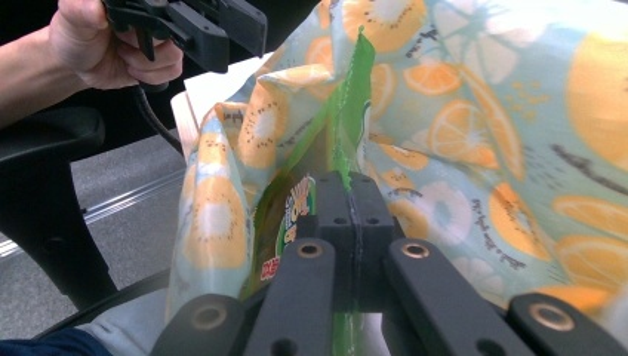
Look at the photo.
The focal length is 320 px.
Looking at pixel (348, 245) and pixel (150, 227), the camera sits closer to pixel (348, 245).
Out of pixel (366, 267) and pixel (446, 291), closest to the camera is pixel (446, 291).
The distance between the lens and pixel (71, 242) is 41.8 centimetres.
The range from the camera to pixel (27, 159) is 32.1 centimetres.
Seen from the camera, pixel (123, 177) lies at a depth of 146.4 centimetres.
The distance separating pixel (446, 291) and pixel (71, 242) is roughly 50.0 centimetres.
